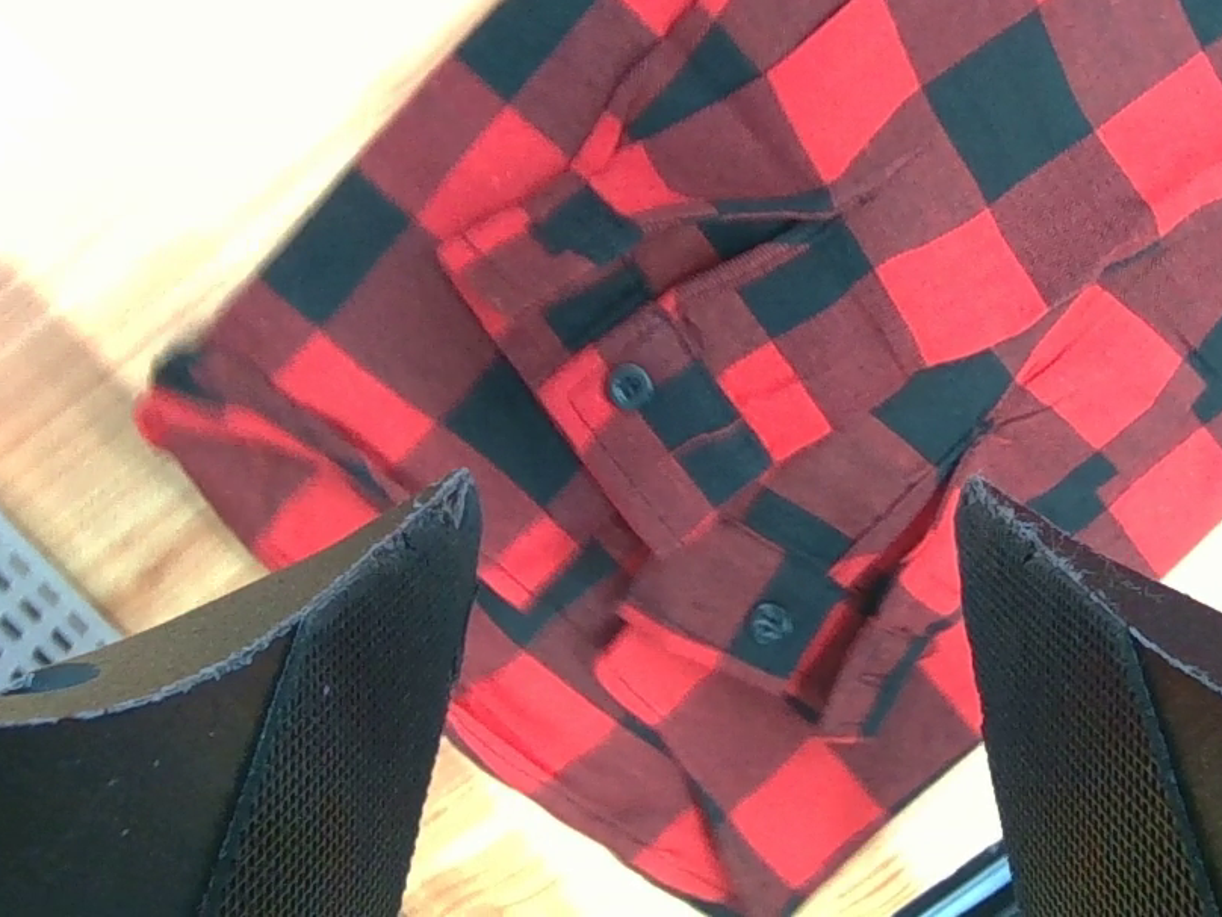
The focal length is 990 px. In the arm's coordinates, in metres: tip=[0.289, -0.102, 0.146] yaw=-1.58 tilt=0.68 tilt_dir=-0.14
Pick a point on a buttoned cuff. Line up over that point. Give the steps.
Buttoned cuff: pixel (694, 442)
Spot straight below the gripper: (670, 358)
Gap right in the image ~ 0.007 m
Gap up in the image ~ -0.024 m
Image right, in the arm's axes = (cos(yaw), sin(yaw)) = (cos(-1.58), sin(-1.58)) = (-0.009, -1.000)
Image up, in the arm's axes = (-sin(yaw), cos(yaw)) = (1.000, -0.009)
Move = gap right * image right + gap up * image up = 0.007 * (-0.009, -1.000) + (-0.024) * (1.000, -0.009) = (-0.024, -0.007) m
Goal = tip + move = (0.289, -0.102) + (-0.024, -0.007) = (0.265, -0.109) m
Length of the move = sqrt((-0.024)**2 + (-0.007)**2) = 0.025 m
Already lined up (within 0.02 m)? 0.025 >= 0.02, so no
